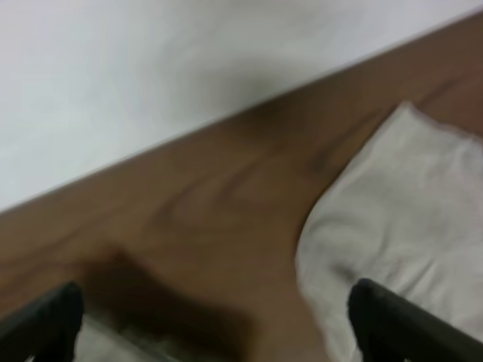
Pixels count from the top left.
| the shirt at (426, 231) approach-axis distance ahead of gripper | 0.20m |
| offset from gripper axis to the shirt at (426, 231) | 0.21m to the right / 0.11m down |
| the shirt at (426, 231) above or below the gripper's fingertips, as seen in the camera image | above |
